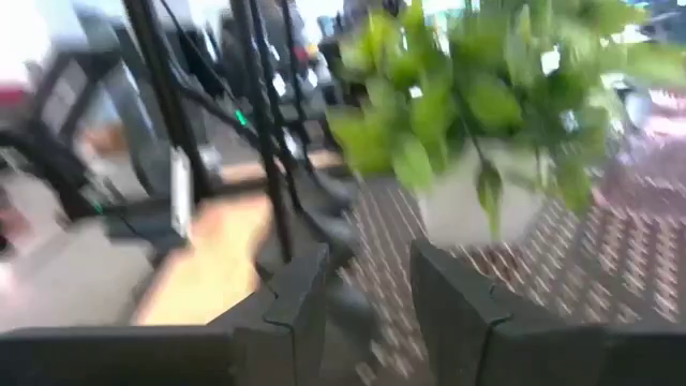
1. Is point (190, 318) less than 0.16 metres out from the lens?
No.
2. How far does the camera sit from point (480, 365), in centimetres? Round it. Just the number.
7
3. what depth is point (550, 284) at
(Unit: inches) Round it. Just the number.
7
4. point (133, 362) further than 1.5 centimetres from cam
Yes.
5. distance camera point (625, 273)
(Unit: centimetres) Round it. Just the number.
18
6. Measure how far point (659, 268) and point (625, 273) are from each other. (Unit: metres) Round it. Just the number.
0.02
